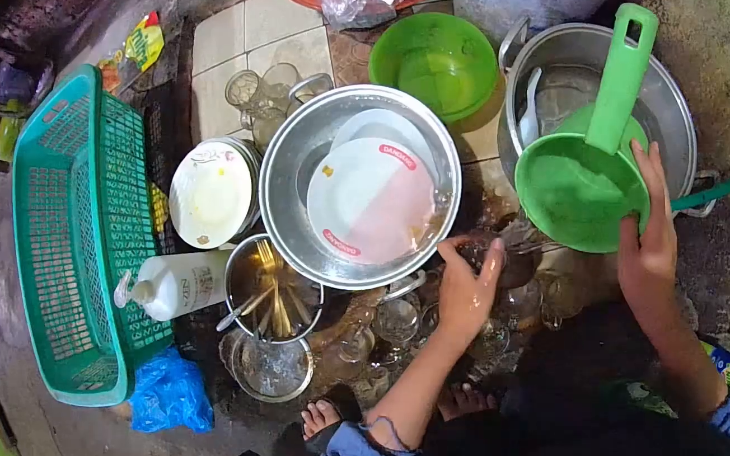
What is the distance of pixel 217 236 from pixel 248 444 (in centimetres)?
42.9

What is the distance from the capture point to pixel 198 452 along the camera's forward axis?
0.612 m

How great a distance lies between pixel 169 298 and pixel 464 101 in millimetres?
625

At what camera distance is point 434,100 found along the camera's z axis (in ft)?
2.104

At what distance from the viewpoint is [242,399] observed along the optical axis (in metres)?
0.661

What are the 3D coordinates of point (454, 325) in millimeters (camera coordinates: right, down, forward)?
(103, 115, 384)

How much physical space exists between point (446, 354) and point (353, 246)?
230 millimetres

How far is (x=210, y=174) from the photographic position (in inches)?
24.91

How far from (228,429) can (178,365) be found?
17.0cm

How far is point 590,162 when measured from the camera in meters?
0.353

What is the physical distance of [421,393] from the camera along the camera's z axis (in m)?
0.349

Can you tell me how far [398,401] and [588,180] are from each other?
0.344 meters

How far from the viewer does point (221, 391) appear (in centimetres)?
66.6

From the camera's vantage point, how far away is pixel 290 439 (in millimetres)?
594

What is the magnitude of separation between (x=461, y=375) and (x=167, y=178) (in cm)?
70.5

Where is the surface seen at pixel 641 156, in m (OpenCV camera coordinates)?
(0.234, -0.067, 0.222)

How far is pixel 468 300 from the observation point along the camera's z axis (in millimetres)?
396

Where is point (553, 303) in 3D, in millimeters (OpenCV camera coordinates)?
(327, 132, 529)
